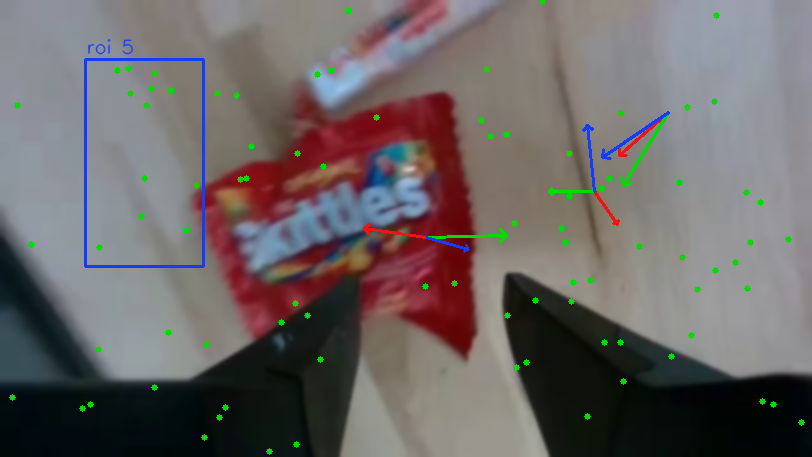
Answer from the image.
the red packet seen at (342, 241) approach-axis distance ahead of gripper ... 1 cm
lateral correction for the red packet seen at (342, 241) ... 3 cm left
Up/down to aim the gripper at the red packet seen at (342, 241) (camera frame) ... up
